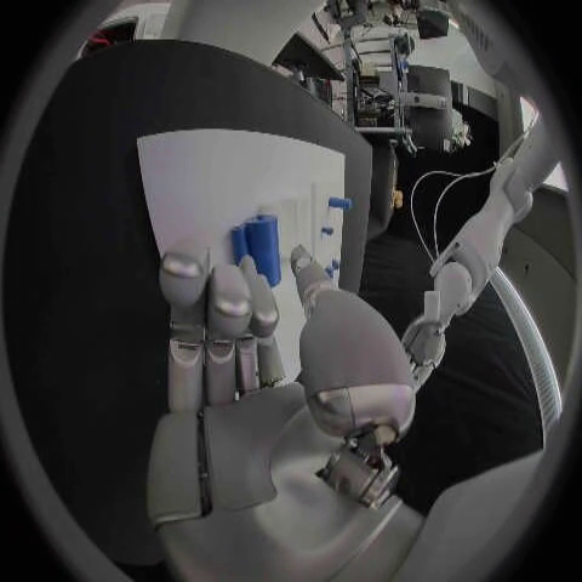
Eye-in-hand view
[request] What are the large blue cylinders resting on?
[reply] A white board
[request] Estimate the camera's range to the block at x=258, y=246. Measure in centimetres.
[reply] 14.9 cm
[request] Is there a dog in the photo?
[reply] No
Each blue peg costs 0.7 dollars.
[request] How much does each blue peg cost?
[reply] Each blue peg costs 0.7 dollars.
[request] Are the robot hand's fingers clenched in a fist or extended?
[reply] Extended
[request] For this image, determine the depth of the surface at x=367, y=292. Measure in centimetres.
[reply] 142.6 cm
